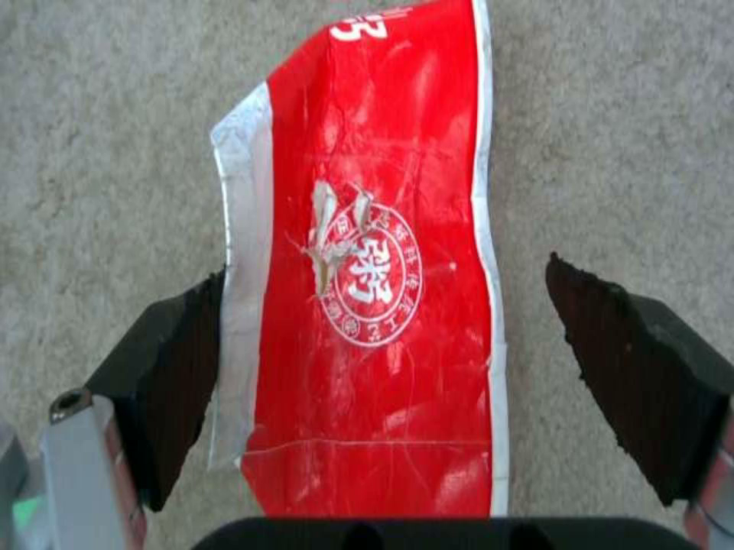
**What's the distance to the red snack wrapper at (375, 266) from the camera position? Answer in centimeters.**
12.5 cm.

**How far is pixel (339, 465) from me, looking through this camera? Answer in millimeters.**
122 mm.

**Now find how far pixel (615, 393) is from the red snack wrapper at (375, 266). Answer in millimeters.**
72 mm.

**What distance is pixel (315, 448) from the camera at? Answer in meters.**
0.122 m.

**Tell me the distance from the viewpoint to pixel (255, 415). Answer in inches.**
4.5 in.

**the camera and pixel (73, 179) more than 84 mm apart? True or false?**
True.

